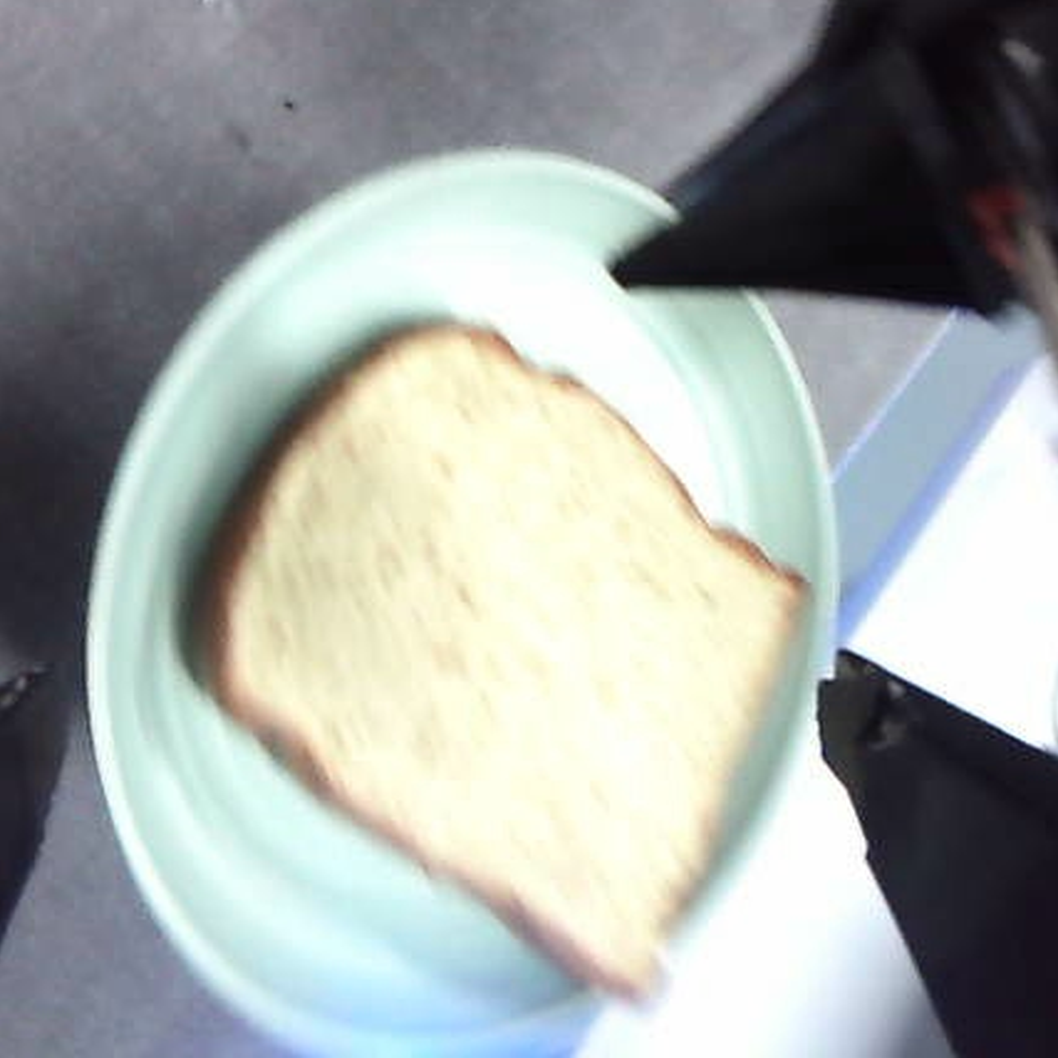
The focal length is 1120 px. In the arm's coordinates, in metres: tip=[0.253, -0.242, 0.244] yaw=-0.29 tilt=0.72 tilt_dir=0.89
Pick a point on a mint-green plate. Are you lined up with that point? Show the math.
Mint-green plate: at (323, 935)
Spot straight below the gripper: (313, 735)
Gap right in the image ≈ 0.008 m
Gap up in the image ≈ -0.036 m
Image right, in the arm's axes = (cos(yaw), sin(yaw)) = (cos(-0.29), sin(-0.29)) = (0.958, -0.286)
Image up, in the arm's axes = (-sin(yaw), cos(yaw)) = (0.286, 0.958)
Move = gap right · image right + gap up · image up = 0.008 · (0.958, -0.286) + (-0.036) · (0.286, 0.958) = (-0.003, -0.037) m
Target = tip + move = (0.253, -0.242) + (-0.003, -0.037) = (0.250, -0.279) m
Distance to move = √((-0.003)² + (-0.037)²) = 0.037 m
Lined up (within 0.02 m)? 0.037 ≥ 0.02, so no
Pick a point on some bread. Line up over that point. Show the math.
Bread: at (484, 623)
Spot straight below the gripper: (313, 735)
Gap right in the image ≈ 0.033 m
Gap up in the image ≈ 0.022 m
Image right, in the arm's axes = (cos(yaw), sin(yaw)) = (cos(-0.29), sin(-0.29)) = (0.958, -0.286)
Image up, in the arm's axes = (-sin(yaw), cos(yaw)) = (0.286, 0.958)
Move = gap right · image right + gap up · image up = 0.033 · (0.958, -0.286) + 0.022 · (0.286, 0.958) = (0.038, 0.012) m
Target = tip + move = (0.253, -0.242) + (0.038, 0.012) = (0.291, -0.230) m
Distance to move = √(0.038² + 0.012²) = 0.040 m
Lined up before the move (within 0.02 m)? 0.040 ≥ 0.02, so no
